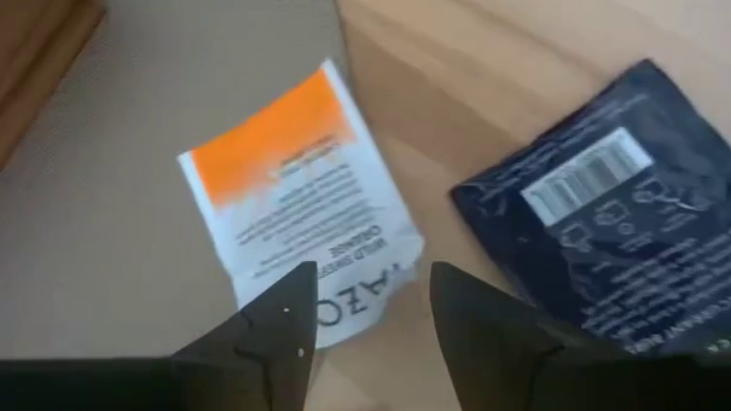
the navy sachet at (616, 247) gripper-relative location: 65 millimetres right, then 9 millimetres up, then 0 millimetres forward
